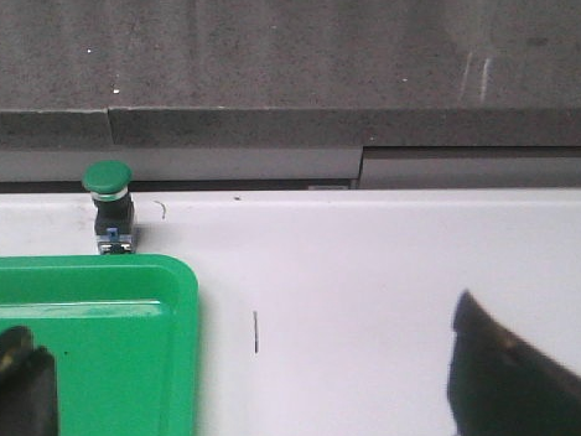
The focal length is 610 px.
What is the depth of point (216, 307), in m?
0.470
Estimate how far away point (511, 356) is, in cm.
9.4
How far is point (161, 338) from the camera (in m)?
0.446
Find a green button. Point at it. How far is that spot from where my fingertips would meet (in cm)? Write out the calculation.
Where the fingertips would meet: pixel (250, 366), depth ~ 11.7 cm
Green button: pixel (108, 176), depth ~ 47.9 cm
Forward = object depth - fingertip depth = 47.9 - 11.7 = 36.2 cm
Right of the fingertips ~ -10.3 cm
Down from the fingertips ~ -4.9 cm
Total distance = sqrt(forward**2 + right**2 + down**2) = sqrt(36.2**2 + (-10.3)**2 + (-4.9)**2) = 38.0 cm
